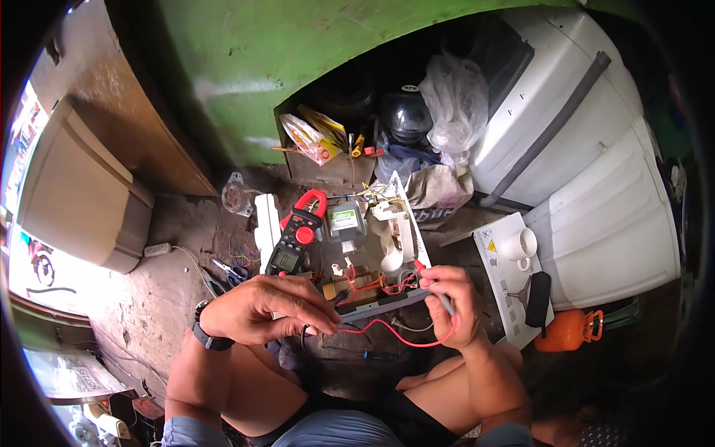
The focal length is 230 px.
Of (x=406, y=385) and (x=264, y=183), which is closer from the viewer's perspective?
(x=406, y=385)

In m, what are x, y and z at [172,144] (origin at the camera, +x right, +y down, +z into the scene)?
(-0.589, -0.250, 0.553)

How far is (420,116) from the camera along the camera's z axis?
690 millimetres

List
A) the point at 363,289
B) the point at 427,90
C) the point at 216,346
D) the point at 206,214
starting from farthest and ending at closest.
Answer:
the point at 206,214 → the point at 427,90 → the point at 363,289 → the point at 216,346

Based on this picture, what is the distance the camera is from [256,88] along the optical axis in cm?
48.1

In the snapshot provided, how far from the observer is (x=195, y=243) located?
817 millimetres

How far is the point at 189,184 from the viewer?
778 mm

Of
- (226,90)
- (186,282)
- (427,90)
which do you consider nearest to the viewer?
(226,90)

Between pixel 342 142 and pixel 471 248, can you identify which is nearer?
pixel 342 142

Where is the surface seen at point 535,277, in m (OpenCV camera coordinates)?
(0.625, 0.195, 0.575)

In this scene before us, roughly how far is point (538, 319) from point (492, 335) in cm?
30.4

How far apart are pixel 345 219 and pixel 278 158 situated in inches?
19.27

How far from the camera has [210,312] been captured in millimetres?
215

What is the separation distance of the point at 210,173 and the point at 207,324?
2.649 feet

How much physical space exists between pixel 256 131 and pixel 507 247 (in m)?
0.90

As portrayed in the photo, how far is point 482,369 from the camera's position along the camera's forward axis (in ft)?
0.87

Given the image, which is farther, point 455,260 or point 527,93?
point 455,260

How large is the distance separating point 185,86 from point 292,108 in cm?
37.9

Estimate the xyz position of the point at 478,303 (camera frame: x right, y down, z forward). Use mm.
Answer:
(167, 109, 253)

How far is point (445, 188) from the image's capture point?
2.307ft

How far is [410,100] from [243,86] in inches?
20.28

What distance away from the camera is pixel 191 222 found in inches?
33.58

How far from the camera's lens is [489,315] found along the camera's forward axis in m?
0.80
